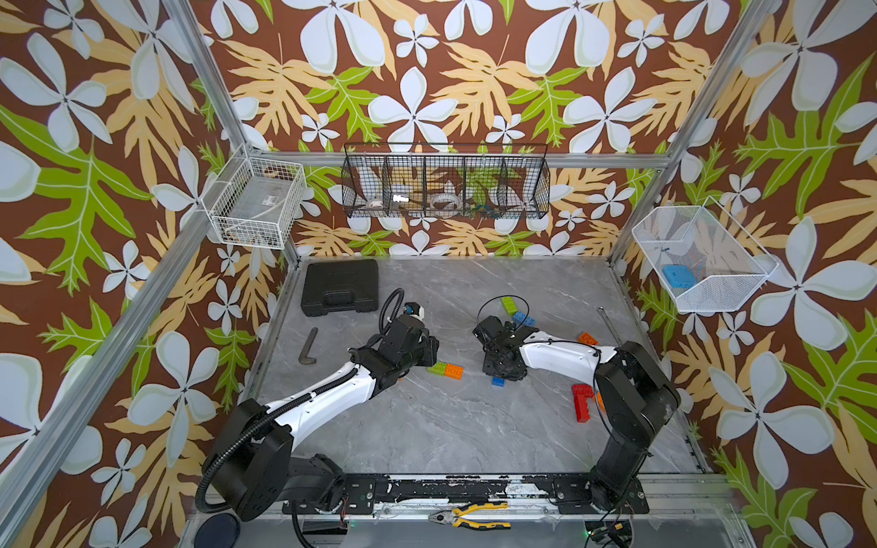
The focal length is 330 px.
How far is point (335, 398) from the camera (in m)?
0.518
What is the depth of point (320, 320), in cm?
106.1
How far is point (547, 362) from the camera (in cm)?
61.6
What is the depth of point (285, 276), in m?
1.229
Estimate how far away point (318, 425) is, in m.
0.502
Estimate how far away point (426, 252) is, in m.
1.249
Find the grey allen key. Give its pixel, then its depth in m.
(303, 357), 0.972 m
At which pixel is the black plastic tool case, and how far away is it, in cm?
(351, 287), 107.1 cm
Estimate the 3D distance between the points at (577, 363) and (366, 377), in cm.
35.3
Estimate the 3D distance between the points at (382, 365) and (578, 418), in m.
0.572
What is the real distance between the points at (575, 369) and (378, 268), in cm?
78.2
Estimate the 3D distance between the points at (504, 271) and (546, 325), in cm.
25.6
